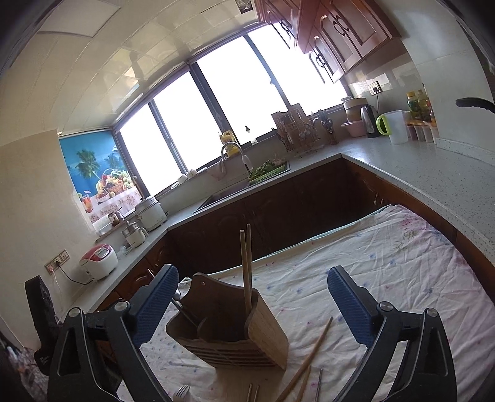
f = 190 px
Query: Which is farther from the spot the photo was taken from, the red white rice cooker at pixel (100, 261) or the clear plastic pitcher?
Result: the red white rice cooker
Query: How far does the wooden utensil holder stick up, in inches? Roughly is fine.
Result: 7 in
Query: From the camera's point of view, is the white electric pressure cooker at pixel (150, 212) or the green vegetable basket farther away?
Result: the white electric pressure cooker
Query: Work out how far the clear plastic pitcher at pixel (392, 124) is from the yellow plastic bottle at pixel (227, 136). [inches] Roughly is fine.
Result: 55 in
